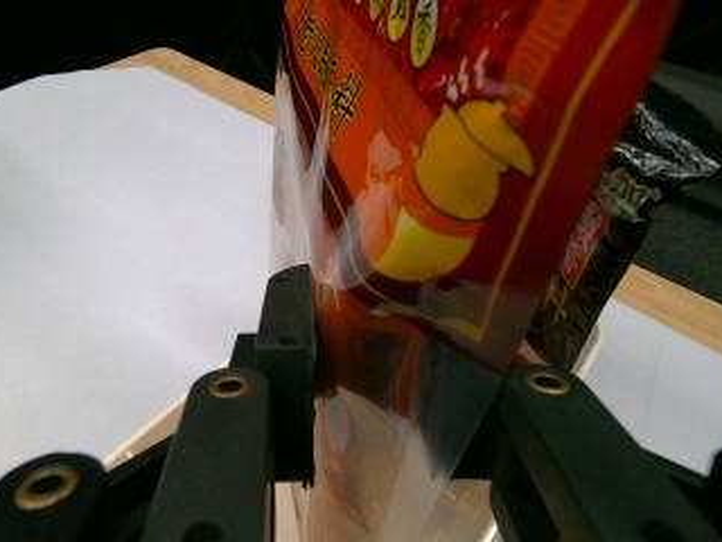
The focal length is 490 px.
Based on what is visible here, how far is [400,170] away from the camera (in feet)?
0.203

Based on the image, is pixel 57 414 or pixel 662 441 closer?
pixel 57 414

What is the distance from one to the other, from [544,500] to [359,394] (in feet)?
0.099

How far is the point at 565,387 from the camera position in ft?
0.251

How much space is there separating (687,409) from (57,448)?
38.3 cm

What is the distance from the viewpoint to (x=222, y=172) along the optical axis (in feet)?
1.497

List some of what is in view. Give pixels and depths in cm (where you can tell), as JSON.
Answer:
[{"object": "bag", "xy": [452, 145], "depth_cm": 5.2}, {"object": "dark crinkled packet", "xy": [621, 213]}]

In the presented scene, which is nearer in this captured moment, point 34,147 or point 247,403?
point 247,403

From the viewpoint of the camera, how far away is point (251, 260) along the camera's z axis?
37.9 centimetres

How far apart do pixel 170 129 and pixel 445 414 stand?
51.0 centimetres

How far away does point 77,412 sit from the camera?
0.280 metres

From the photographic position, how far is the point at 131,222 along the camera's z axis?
0.398m

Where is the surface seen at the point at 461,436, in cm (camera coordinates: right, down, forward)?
(1.4, 2.3, 6.9)

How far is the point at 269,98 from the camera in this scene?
591mm

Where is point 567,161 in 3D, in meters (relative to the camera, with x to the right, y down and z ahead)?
(0.018, -0.010, 0.045)

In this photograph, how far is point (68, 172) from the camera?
437 millimetres

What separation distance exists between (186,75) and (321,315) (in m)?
0.624
